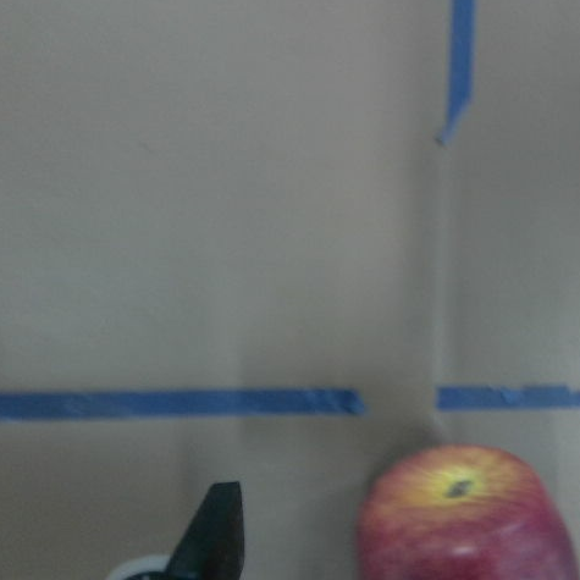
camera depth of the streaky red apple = 17.6 cm
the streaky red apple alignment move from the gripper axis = right: 1.5 cm, then down: 1.4 cm
